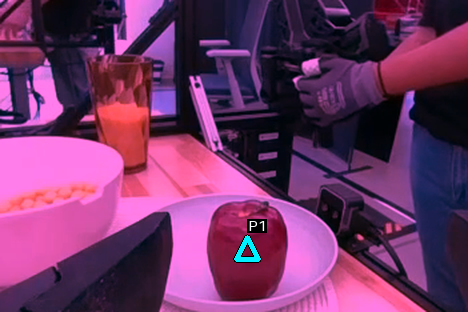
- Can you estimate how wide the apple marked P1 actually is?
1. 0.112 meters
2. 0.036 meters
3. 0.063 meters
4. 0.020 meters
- 3
